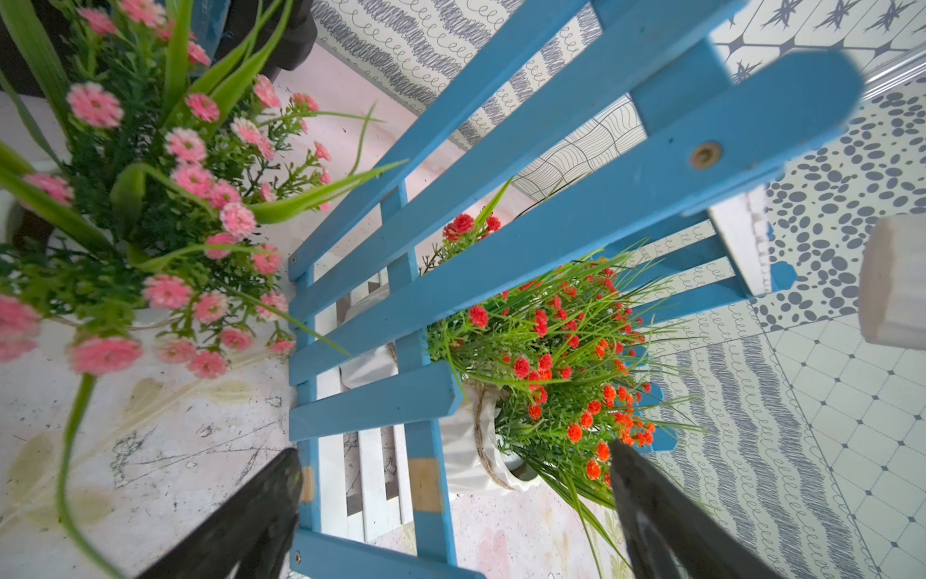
> Does the pink plant at (94,105) appear on the right-hand side relative to the gripper? True or false?
false
> Would moving the gripper 3 cm in its pointing direction leave it still before the pink plant at (94,105)? True or false?
true
> Homework: given the wrist camera view, must the robot's hand move up or down to point directly at the pink plant at (94,105)? Reply in plain English.
Going by the hand-eye camera, the hand must shift toward the pink plant at (94,105) up.
